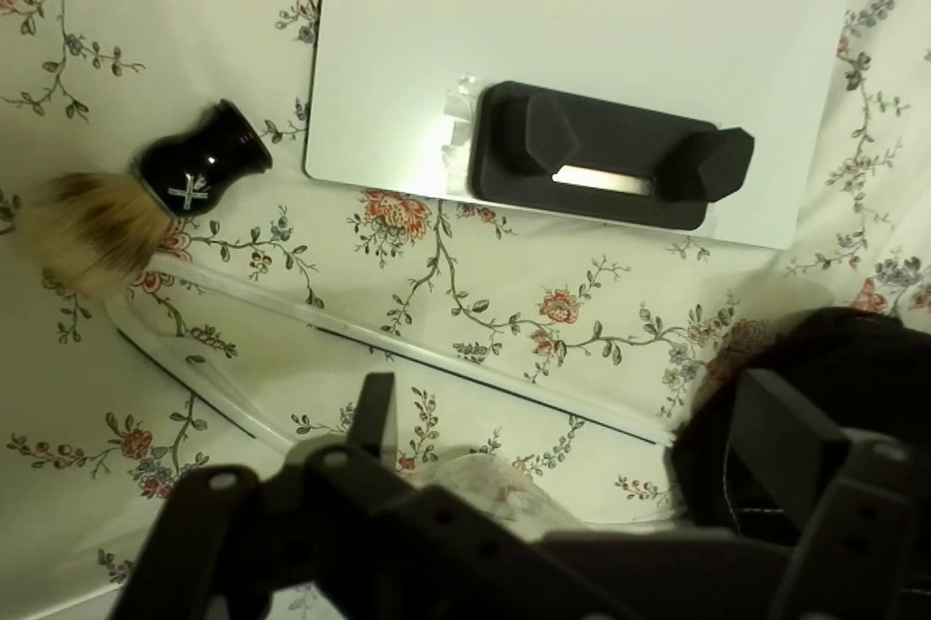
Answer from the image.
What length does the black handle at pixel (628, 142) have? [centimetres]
My estimate is 15.0 cm.
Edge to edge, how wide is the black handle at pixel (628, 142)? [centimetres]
About 6.4 cm, judging by the image.
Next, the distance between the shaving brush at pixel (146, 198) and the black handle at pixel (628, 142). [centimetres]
24.9 cm or so.
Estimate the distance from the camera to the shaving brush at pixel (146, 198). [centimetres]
Around 27.8 cm.
